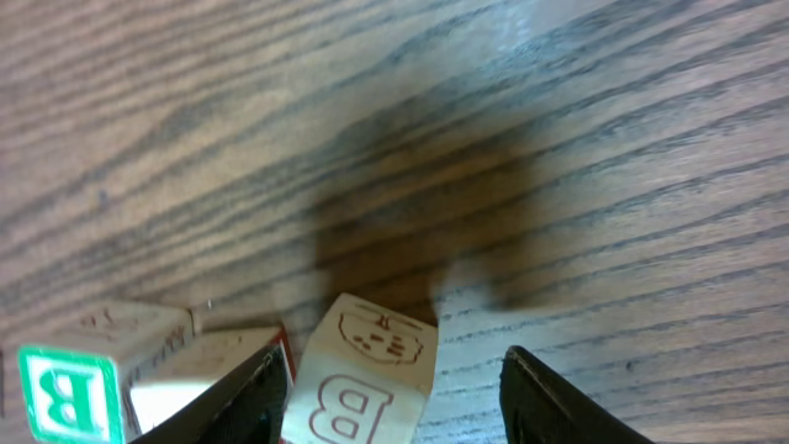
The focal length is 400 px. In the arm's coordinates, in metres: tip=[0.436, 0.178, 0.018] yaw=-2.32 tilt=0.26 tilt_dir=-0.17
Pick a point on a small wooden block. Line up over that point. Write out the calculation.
Small wooden block: pixel (217, 352)
Where the gripper would land: (390, 367)
Offset right in the image: about -0.053 m
Offset up in the image: about -0.009 m (measured in the arm's xy plane; from this camera angle, the point appears above the landing spot)
Image right, in the arm's axes = (cos(yaw), sin(yaw)) = (cos(-2.32), sin(-2.32)) = (-0.681, -0.732)
Image up, in the arm's axes = (-sin(yaw), cos(yaw)) = (0.732, -0.681)
Move = offset right * image right + offset up * image up = -0.053 * (-0.681, -0.732) + (-0.009) * (0.732, -0.681) = (0.030, 0.045) m
Goal = tip + move = (0.436, 0.178) + (0.030, 0.045) = (0.466, 0.223) m
Distance to move = sqrt(0.030^2 + 0.045^2) = 0.054 m
Lined up before the move (within 0.02 m)? 0.054 >= 0.02, so no
